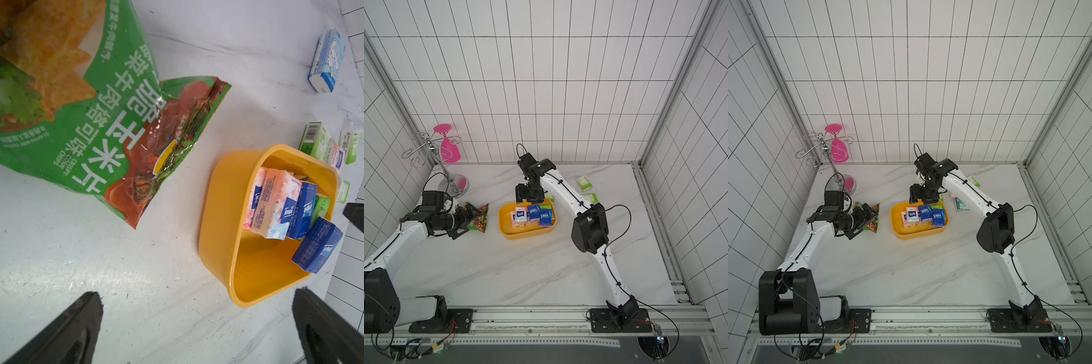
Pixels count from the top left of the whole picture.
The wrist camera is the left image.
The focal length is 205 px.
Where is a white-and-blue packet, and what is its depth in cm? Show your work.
Position in the image: (326, 61)
Opposite edges: (314, 56), (342, 64)
Size in pixels = sqrt((342 - 314)^2 + (64 - 56)^2) = 29 px
True size: about 4.7 cm
Distance = focal length * true size / size in pixels = 205 * 4.7 / 29 = 33.2 cm
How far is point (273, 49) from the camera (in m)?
0.27
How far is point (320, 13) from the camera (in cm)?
32.3
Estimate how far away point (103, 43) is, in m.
0.10
